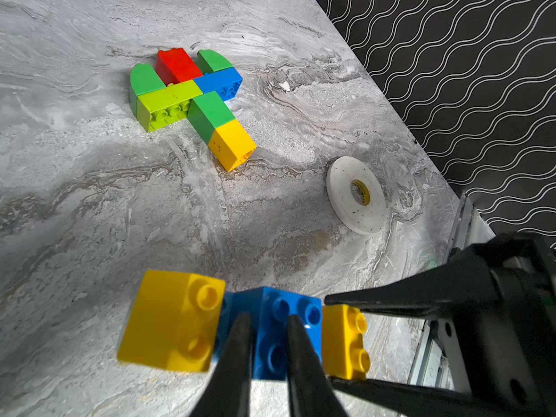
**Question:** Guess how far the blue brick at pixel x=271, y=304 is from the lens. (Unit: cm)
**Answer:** ~9.6 centimetres.

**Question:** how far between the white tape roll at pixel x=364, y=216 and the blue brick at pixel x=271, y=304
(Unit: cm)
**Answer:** ~28.8 centimetres.

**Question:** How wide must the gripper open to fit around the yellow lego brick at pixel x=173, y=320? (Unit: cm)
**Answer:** ~3.6 centimetres.

